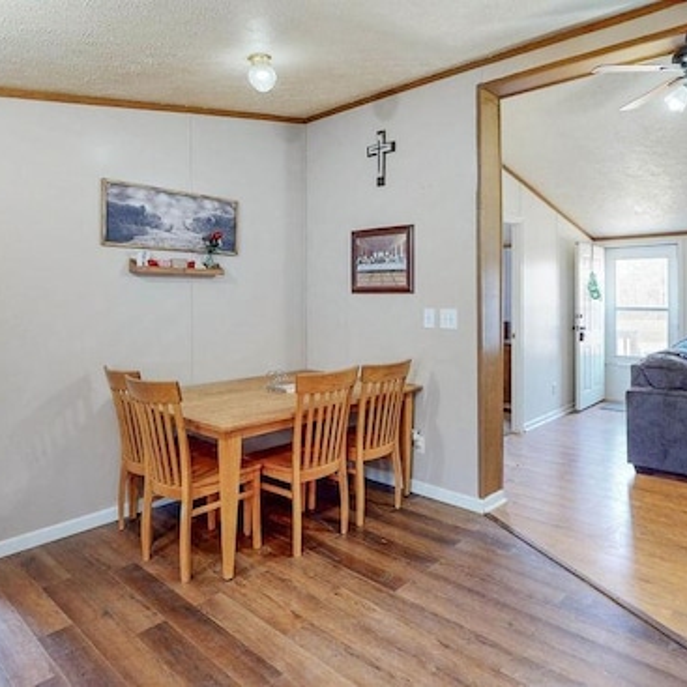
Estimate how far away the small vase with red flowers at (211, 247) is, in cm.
352.5
